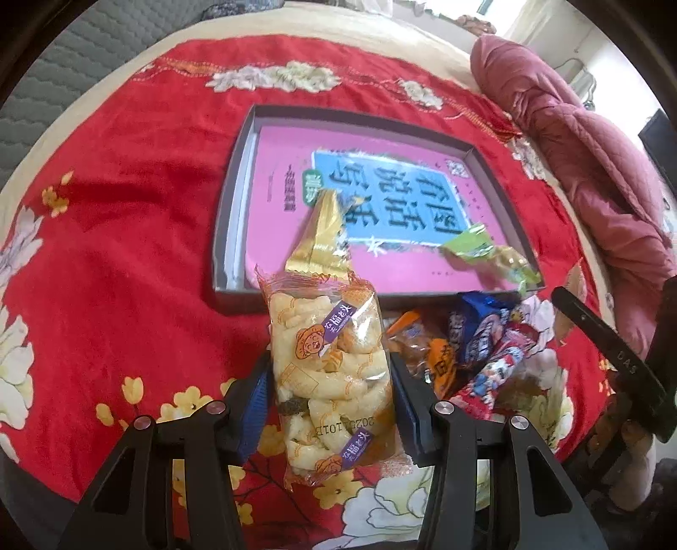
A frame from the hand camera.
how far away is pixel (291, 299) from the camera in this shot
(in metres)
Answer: Relative to the camera, pixel (291, 299) sits at a depth of 0.104 m.
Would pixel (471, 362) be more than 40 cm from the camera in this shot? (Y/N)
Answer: N
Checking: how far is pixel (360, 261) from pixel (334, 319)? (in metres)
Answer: Pixel (360, 261) and pixel (334, 319) sit about 0.112 m from each other.
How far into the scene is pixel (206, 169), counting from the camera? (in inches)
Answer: Pixel (206, 169) lies at roughly 7.9 in from the camera.
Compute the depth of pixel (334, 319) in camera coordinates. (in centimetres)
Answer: The range from the camera to pixel (334, 319) is 10.0 cm.
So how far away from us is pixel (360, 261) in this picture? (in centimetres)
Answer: Pixel (360, 261) appears at a camera distance of 20.5 cm.
